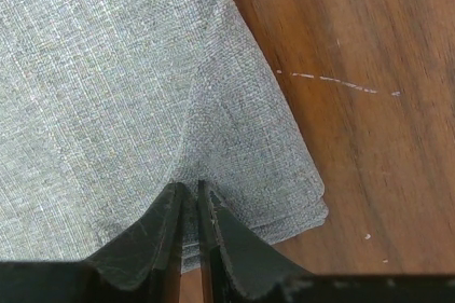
Determine how far the end effector tips are from the grey cloth at (52,59). -> 6.6 cm
